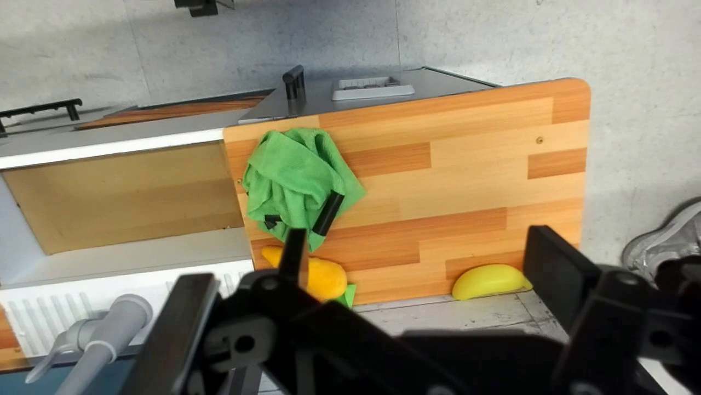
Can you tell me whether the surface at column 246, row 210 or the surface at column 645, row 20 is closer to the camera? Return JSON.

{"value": "surface at column 246, row 210"}

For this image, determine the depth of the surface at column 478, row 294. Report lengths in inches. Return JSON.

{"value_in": 19.0}

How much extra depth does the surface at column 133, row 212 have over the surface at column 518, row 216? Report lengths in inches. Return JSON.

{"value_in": 4.6}

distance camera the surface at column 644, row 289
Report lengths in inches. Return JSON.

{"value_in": 4.0}

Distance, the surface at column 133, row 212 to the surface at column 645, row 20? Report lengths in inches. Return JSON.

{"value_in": 44.5}

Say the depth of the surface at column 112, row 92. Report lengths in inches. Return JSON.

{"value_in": 38.8}

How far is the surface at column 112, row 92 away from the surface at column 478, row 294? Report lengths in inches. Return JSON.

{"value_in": 38.1}

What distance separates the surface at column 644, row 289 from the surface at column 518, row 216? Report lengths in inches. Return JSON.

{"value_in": 15.1}

